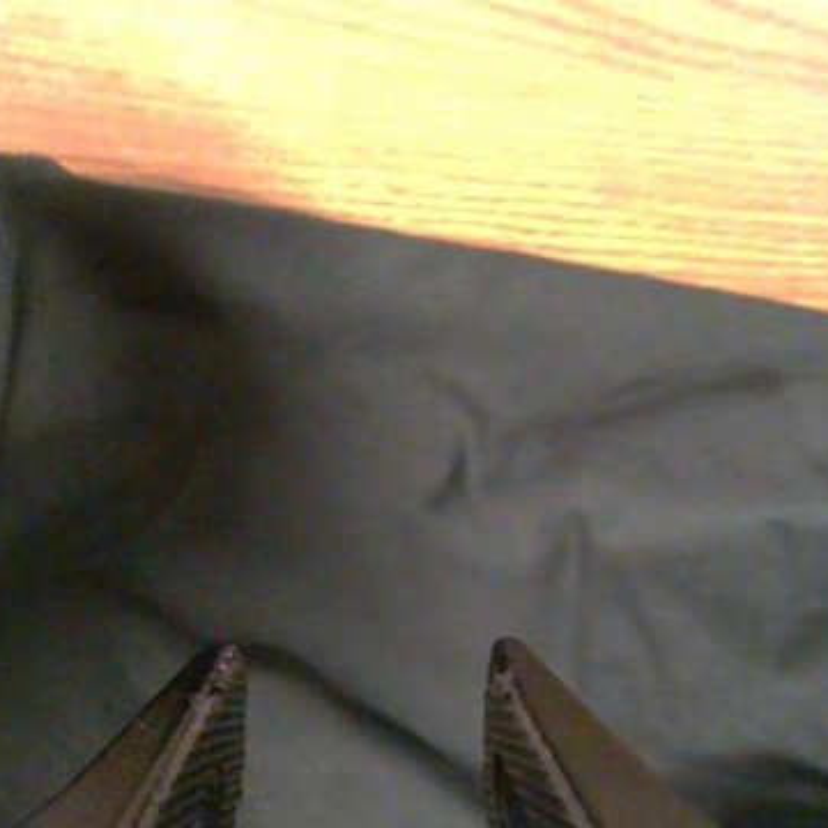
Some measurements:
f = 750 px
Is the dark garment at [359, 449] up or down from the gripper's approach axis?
down
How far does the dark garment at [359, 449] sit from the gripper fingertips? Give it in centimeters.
11.8 cm
